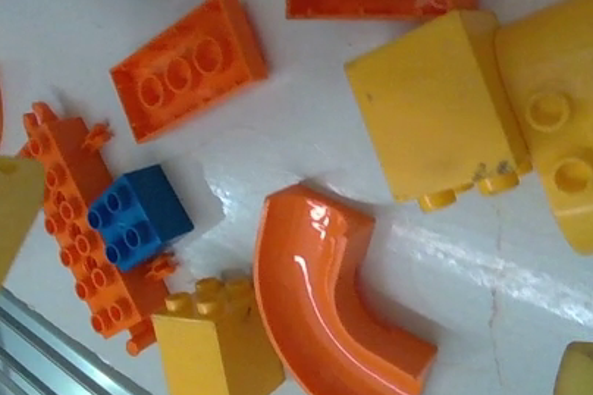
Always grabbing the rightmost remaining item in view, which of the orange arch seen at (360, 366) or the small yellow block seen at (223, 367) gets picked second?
the small yellow block

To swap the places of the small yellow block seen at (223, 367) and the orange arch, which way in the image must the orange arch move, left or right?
left

